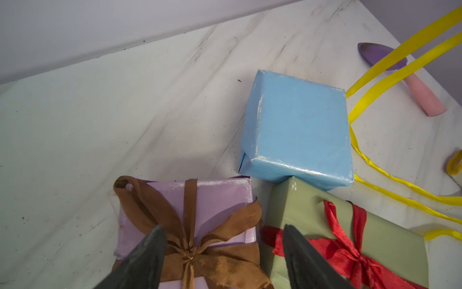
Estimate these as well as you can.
Input: Give the horizontal offset in the image from the fingertips to the lilac box seen at <225, 195>.
Output: Something like 0.2 centimeters to the left.
Input: How far am I from the brown bow seen at <227, 265>, measured at the fingertips?
Output: The fingertips are 7.8 centimeters from the brown bow seen at <227, 265>.
Input: What move in the plane perpendicular to the gripper's axis makes the tool tip face the bare light blue box seen at <296, 133> head-on?
Output: Slide 8.8 centimeters to the right and 0.4 centimeters up.
Input: How far above or below the gripper's pointing line is the red ribbon bow seen at <353, 265> in the wrist camera image?
Output: Approximately 10.2 centimeters down.
